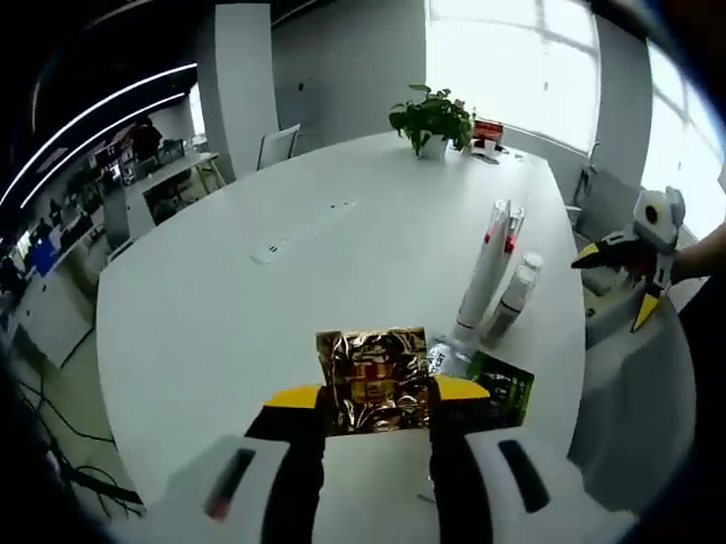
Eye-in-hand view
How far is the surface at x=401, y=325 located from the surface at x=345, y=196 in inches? about 17.0 inches
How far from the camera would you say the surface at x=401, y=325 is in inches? about 12.5 inches
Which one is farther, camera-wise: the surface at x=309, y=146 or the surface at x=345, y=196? the surface at x=309, y=146
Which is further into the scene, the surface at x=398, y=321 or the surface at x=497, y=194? the surface at x=497, y=194
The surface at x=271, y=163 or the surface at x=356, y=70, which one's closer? the surface at x=271, y=163
